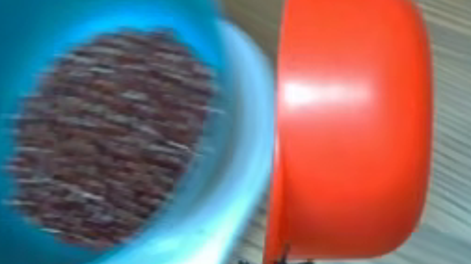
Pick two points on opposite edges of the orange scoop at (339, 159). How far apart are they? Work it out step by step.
True span ≈ 2.9 cm
Opposite edges: (276, 155), (428, 166)
Span in the image = √((428 − 276)² + (166 − 155)²) = 152 px
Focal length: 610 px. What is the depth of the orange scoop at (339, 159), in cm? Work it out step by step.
Depth = focal length × true span ÷ span in the image = 610 × 2.9 ÷ 152 = 11.6 cm
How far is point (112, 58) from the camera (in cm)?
33.7
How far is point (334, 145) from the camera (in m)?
0.11
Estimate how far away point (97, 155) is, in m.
0.32
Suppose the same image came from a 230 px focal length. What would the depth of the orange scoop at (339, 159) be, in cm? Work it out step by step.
Depth = focal length × true span ÷ span in the image = 230 × 2.9 ÷ 152 = 4.4 cm
